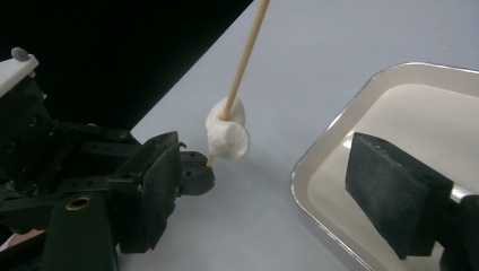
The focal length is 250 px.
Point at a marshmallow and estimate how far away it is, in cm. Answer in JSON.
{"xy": [228, 136], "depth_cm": 12.7}
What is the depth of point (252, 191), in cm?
23.6
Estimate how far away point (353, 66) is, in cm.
25.3
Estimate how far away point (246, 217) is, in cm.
22.3
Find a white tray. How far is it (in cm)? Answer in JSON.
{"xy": [412, 107], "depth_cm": 19.5}
